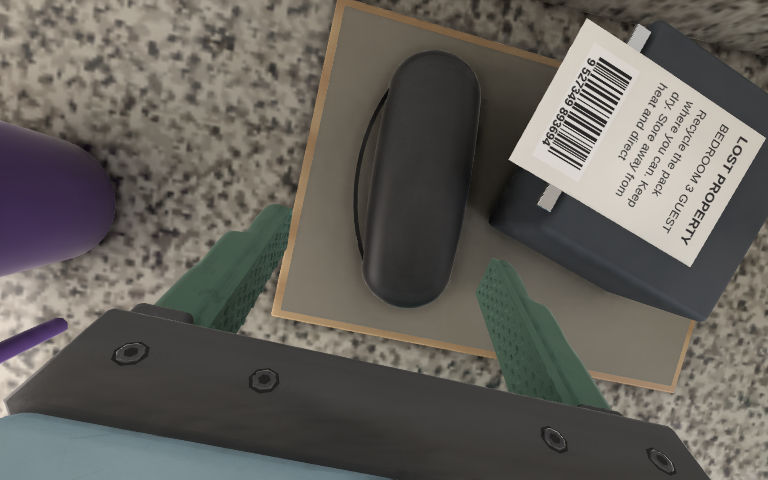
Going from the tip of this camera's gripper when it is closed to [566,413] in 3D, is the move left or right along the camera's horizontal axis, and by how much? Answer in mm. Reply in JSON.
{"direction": "right", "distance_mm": 33}

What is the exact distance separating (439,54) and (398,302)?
148 millimetres

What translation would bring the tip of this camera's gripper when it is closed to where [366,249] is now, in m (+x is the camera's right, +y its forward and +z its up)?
(-0.013, 0.060, 0.000)

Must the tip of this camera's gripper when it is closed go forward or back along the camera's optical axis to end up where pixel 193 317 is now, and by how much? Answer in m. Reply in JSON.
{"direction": "back", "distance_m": 0.073}

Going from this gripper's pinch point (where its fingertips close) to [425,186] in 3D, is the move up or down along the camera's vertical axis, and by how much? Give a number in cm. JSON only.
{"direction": "up", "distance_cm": 3.7}

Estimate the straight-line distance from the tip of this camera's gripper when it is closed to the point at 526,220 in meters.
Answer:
0.09

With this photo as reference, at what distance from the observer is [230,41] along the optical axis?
23.3 cm

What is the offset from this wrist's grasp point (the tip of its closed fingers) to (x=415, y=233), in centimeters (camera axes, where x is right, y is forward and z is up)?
(1.6, 5.2, 0.9)

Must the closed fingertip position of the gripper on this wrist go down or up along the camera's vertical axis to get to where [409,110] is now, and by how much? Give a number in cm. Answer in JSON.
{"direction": "up", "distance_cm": 7.9}

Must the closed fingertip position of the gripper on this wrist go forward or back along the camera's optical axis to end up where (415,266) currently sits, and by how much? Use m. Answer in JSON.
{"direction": "forward", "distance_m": 0.055}

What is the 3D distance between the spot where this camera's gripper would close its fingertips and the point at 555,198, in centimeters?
9.0

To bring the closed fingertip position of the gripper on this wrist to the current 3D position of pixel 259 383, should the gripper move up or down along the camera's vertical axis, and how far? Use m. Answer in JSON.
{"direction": "down", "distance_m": 0.017}

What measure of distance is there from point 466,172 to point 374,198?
0.06 m

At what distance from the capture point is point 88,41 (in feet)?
0.74

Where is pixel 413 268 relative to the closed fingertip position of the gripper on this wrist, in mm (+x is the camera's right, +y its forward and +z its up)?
(15, 55, -11)

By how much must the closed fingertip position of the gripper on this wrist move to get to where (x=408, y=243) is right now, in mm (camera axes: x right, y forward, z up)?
(12, 52, 3)

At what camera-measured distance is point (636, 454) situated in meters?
0.06

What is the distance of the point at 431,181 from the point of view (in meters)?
0.20

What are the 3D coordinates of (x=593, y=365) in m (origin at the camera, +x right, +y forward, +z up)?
(0.161, 0.267, -0.096)

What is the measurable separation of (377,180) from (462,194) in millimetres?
52
